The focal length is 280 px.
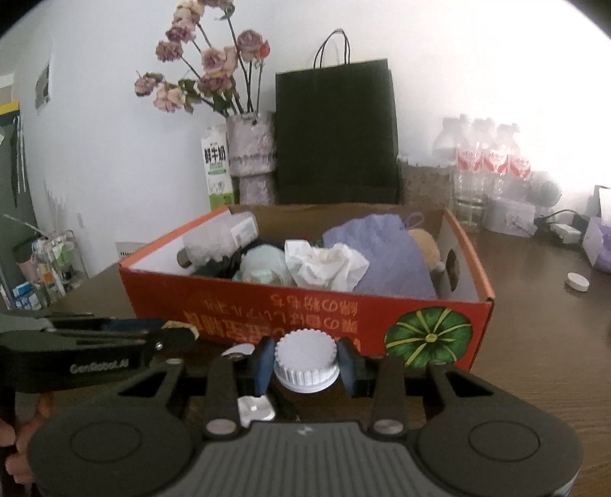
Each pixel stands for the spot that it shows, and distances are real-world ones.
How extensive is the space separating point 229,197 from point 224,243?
429 mm

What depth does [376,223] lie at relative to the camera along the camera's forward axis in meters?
0.296

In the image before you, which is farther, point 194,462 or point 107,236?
point 107,236

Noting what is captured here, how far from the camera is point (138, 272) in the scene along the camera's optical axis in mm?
234

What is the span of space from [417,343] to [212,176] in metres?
0.676

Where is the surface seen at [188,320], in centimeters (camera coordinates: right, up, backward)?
(-10.7, -4.1, -24.1)

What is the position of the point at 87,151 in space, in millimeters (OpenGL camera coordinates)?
(-1073, 607, -984)

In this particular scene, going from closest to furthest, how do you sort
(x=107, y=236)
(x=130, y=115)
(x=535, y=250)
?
(x=535, y=250) → (x=130, y=115) → (x=107, y=236)

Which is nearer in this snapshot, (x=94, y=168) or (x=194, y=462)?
(x=194, y=462)

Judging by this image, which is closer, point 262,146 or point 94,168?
point 262,146

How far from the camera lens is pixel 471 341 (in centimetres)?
16.3

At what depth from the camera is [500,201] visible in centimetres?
43.9

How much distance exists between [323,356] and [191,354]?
6.24 inches

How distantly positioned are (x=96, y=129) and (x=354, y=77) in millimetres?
1177

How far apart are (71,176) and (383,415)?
1.795 meters

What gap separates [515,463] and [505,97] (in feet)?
2.341

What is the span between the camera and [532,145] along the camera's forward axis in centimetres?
44.1

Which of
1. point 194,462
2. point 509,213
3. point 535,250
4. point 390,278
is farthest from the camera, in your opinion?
point 509,213

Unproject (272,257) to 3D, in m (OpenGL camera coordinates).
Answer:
(-0.030, 0.017, -0.258)

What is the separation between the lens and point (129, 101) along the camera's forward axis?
30.76 inches

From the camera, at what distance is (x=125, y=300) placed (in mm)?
340

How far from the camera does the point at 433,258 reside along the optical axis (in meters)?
0.290

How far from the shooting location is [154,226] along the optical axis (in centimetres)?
100.6
